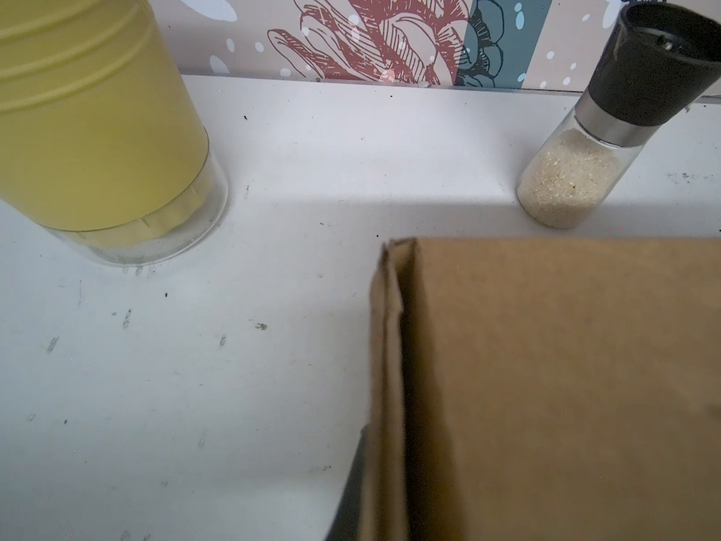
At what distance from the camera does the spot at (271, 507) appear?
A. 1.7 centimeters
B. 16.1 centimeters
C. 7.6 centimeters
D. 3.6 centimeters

B

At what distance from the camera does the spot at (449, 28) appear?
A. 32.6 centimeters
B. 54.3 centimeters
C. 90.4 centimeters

A

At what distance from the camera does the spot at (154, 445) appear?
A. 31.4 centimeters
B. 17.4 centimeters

B

